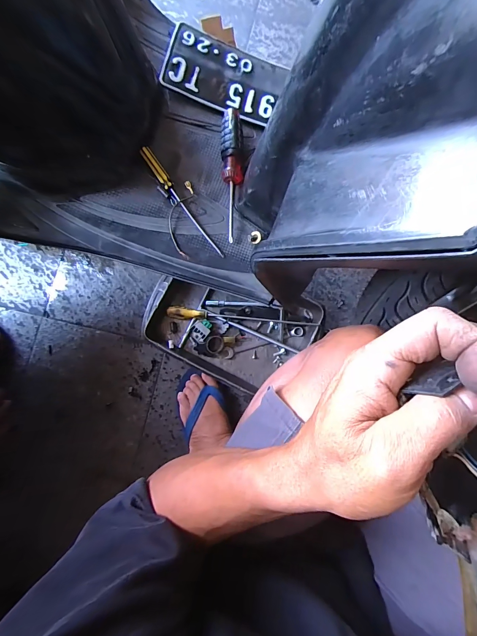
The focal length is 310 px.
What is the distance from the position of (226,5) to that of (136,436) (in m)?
1.117

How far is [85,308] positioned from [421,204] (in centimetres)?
72.4

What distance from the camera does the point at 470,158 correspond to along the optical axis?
16.3cm

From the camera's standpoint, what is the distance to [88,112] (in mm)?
343

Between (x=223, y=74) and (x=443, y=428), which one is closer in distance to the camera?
(x=443, y=428)

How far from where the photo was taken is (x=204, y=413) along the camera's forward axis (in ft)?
2.041

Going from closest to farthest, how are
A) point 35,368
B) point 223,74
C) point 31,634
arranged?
point 31,634, point 223,74, point 35,368

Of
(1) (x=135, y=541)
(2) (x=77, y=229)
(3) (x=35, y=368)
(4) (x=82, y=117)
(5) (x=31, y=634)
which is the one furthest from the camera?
(3) (x=35, y=368)

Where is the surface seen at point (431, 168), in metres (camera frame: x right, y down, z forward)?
(0.111, -0.086, 0.179)

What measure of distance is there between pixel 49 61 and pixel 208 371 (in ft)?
1.694

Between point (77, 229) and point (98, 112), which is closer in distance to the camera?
point (98, 112)

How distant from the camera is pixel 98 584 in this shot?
21.7 cm

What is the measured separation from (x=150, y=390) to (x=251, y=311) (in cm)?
28.6

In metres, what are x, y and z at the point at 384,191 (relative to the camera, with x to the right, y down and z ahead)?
(0.094, -0.081, 0.198)

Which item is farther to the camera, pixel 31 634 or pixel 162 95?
pixel 162 95

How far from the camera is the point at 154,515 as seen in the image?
0.919ft

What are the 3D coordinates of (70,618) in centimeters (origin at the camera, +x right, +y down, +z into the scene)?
(-10.5, 18.7, 19.2)

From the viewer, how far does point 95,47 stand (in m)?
0.332

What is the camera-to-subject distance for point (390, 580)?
358 mm

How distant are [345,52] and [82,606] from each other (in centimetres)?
40.5

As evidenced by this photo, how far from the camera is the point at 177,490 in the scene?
0.921 feet

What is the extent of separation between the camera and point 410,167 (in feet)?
0.621

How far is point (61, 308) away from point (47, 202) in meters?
0.385
